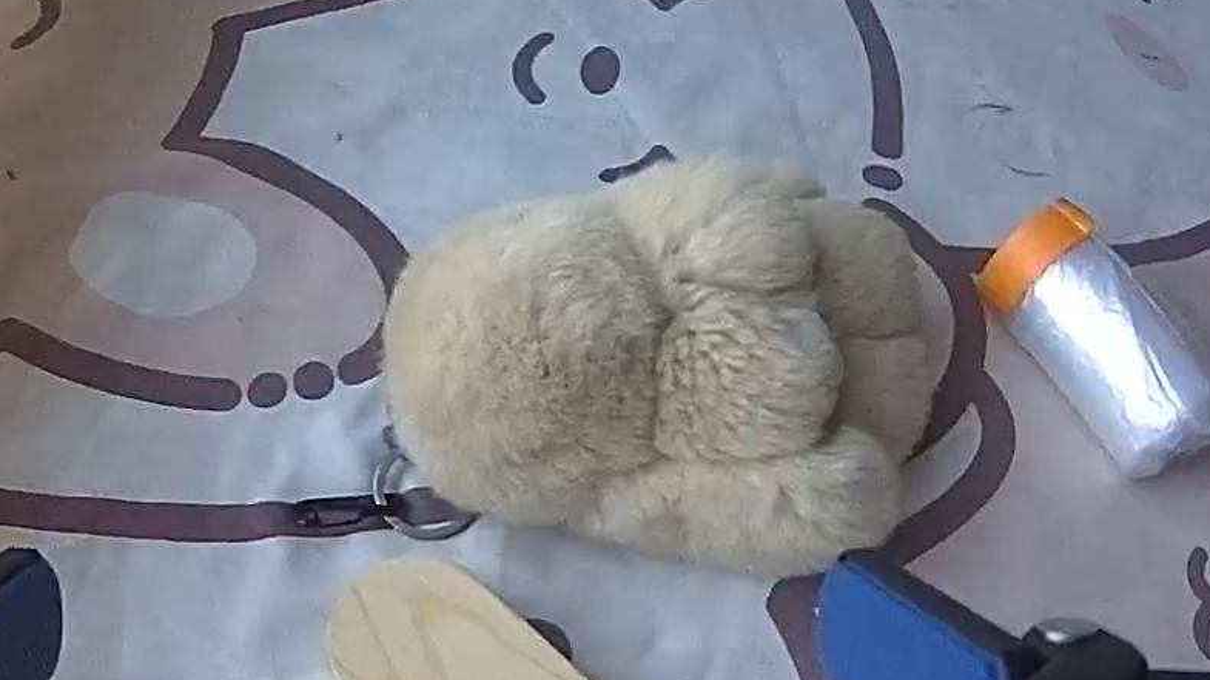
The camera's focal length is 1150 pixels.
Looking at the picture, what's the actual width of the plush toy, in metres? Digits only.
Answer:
0.099
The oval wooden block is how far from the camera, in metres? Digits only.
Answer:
0.267
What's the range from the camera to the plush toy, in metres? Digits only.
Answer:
0.268
